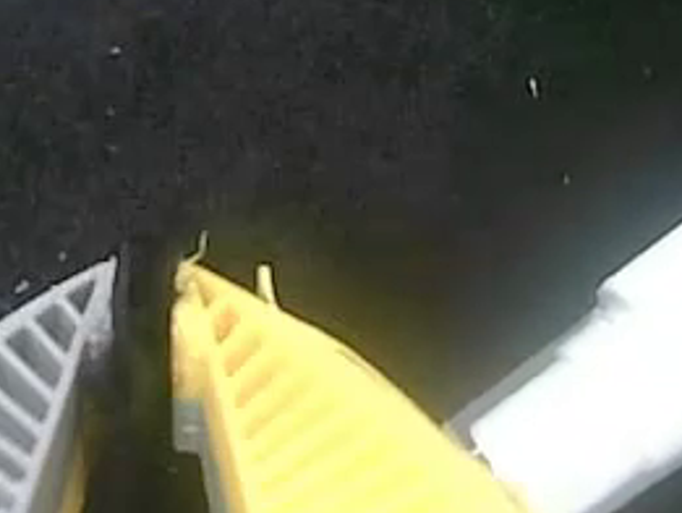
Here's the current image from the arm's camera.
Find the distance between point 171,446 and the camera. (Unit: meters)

0.130

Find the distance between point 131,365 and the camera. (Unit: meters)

0.130

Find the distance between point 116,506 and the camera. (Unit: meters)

0.133

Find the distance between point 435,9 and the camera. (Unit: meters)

0.139

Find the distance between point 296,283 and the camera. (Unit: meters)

0.138

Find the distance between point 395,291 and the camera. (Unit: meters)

0.140

